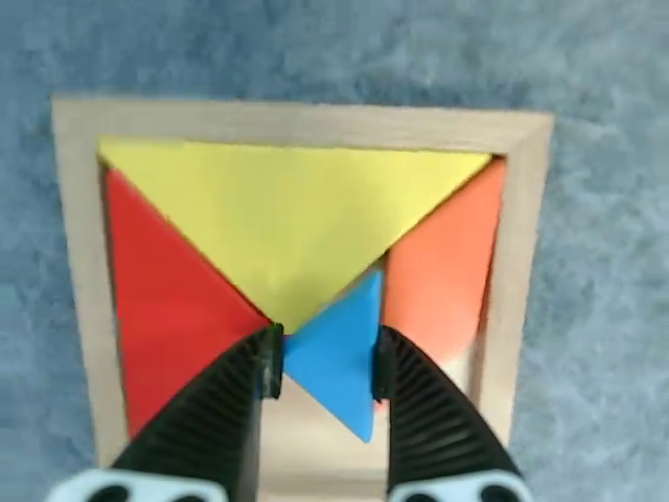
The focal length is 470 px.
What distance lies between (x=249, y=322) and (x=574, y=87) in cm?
10.2

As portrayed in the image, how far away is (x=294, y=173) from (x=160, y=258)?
4.2 cm

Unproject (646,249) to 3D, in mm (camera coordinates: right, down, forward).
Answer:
(79, -1, 125)

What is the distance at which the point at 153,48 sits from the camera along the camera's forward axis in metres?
0.119

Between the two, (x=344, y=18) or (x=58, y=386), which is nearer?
(x=344, y=18)

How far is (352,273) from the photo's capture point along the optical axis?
0.121 metres

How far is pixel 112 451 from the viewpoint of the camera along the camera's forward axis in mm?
140

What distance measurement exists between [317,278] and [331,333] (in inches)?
0.66

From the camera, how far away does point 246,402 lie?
93mm

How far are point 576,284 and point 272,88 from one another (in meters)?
0.096

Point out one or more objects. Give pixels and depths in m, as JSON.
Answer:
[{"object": "square wooden tray", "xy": [304, 124], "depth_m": 0.113}, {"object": "red triangle", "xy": [172, 303], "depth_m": 0.126}, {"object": "small blue triangle", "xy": [335, 388], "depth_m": 0.116}, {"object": "large yellow triangle", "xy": [294, 220], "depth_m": 0.119}]

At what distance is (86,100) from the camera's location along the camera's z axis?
11.5 centimetres

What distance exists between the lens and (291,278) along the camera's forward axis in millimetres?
123

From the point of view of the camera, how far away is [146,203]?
4.71 inches

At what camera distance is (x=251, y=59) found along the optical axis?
0.118m

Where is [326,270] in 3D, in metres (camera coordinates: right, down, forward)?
(-0.005, 0.005, 0.122)

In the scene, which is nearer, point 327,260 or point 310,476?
point 327,260
